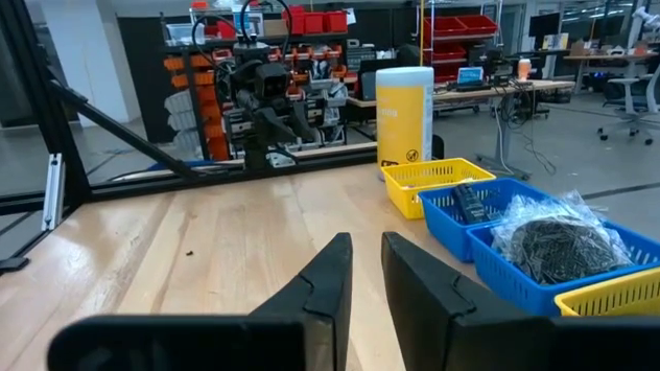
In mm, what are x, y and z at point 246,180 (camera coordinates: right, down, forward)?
(-184, -11, 751)

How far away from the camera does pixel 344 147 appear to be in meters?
0.870

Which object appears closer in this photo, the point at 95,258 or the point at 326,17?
the point at 95,258

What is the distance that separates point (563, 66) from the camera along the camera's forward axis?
439.1cm

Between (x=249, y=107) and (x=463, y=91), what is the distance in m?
2.436

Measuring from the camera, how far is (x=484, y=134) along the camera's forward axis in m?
4.076

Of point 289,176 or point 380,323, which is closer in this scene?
point 380,323

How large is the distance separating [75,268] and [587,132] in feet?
16.130

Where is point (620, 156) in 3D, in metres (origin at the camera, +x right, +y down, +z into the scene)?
(2.738, -0.275, 3.136)

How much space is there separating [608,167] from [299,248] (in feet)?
11.319

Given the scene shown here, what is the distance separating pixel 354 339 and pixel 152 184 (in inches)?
22.99

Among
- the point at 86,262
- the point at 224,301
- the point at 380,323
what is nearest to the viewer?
the point at 380,323

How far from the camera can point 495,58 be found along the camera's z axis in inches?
115.18

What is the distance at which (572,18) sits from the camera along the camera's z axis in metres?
4.354

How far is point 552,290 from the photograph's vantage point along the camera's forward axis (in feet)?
0.888

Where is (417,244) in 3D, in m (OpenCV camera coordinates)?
(0.119, 0.080, 0.460)

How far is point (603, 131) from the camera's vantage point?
3.771 meters

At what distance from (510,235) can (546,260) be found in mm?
44

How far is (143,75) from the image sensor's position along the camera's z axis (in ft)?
11.690

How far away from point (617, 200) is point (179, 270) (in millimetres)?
2875

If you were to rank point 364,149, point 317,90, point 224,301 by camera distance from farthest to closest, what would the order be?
point 317,90
point 364,149
point 224,301

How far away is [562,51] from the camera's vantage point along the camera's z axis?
4.114 meters

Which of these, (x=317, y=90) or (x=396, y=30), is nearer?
(x=317, y=90)
